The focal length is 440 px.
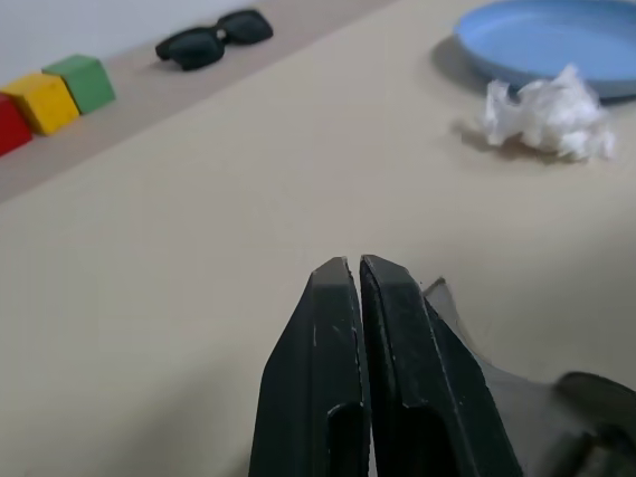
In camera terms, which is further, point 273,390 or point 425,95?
point 425,95

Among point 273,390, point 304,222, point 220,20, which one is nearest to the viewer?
point 273,390

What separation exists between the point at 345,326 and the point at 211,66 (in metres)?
0.46

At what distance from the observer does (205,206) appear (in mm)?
281

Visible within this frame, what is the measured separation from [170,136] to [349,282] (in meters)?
0.32

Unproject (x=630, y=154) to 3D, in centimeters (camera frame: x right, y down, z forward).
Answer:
(20.1, -5.4, 28.0)

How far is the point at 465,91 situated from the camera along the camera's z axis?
0.36 meters

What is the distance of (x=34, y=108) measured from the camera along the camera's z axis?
0.37m

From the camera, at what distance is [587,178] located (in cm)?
26.8

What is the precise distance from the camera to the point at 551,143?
0.28 metres

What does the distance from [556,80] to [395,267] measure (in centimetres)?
25.8

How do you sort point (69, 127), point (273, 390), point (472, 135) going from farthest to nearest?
1. point (69, 127)
2. point (472, 135)
3. point (273, 390)

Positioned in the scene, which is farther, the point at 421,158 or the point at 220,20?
the point at 220,20

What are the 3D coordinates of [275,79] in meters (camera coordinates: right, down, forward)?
(-0.041, -0.153, 0.421)

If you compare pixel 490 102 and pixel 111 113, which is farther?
pixel 111 113

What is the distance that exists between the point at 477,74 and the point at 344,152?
0.16m

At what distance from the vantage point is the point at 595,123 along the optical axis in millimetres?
277

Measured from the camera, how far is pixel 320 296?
0.08 metres

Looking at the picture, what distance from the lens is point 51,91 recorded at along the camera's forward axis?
0.38 m

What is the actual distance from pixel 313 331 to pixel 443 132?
0.922 ft

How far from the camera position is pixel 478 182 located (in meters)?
0.27

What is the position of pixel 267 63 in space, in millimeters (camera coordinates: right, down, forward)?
(-52, -183, 454)

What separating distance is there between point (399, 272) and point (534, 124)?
240 millimetres
